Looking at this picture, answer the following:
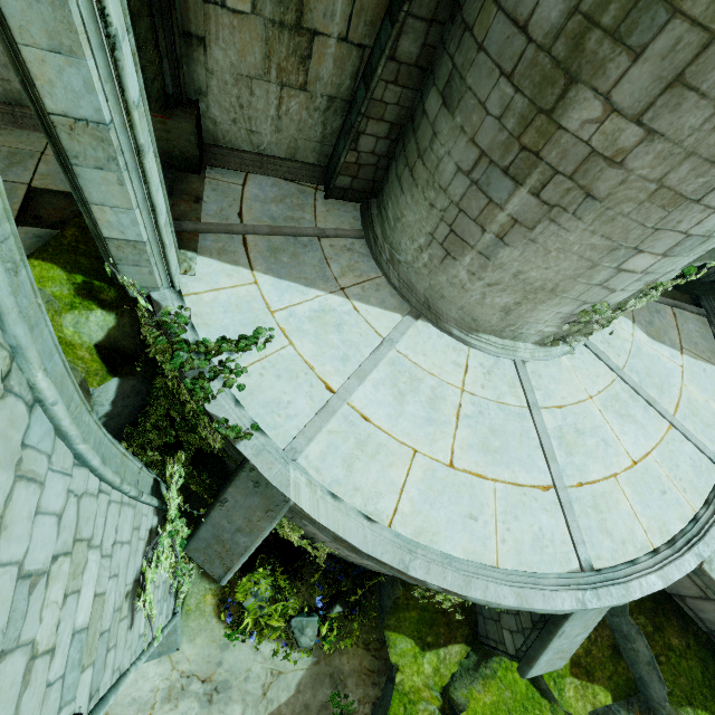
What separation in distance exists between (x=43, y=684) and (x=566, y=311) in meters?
7.38

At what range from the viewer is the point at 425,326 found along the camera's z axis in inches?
273

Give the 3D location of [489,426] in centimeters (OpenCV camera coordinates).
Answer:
(235, 122, 634)

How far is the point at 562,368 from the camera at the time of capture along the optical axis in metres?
7.50

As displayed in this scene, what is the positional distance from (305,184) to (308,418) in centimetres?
520

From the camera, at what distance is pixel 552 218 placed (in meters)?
4.83

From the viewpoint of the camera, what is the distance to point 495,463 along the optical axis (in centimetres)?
605

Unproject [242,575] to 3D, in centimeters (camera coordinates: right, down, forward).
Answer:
(-225, 430, 704)

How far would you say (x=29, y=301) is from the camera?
5.92 ft

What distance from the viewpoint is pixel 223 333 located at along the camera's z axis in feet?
18.7

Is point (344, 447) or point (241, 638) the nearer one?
point (344, 447)

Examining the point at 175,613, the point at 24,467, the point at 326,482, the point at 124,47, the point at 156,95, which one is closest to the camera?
the point at 24,467

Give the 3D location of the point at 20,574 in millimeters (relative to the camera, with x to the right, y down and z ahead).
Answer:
(-1737, 1121, 1844)

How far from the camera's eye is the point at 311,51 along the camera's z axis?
5.95 m

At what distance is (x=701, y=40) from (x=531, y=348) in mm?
4856

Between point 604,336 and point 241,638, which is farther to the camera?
point 604,336

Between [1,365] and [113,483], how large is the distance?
170 cm

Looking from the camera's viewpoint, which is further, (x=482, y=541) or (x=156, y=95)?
(x=156, y=95)

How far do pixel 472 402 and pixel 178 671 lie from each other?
24.7 feet

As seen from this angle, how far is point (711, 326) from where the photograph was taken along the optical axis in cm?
977

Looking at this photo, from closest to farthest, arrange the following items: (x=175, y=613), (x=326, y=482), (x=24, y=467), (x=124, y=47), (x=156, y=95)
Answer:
(x=24, y=467) < (x=124, y=47) < (x=326, y=482) < (x=156, y=95) < (x=175, y=613)

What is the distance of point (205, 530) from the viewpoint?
5.41m

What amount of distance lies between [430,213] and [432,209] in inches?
3.6
